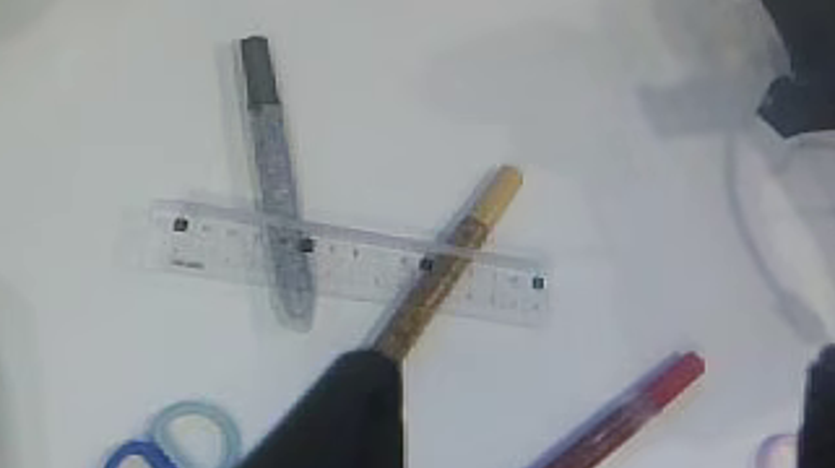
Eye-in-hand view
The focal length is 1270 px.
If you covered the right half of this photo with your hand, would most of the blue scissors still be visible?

yes

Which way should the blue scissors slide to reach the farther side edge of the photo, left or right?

right

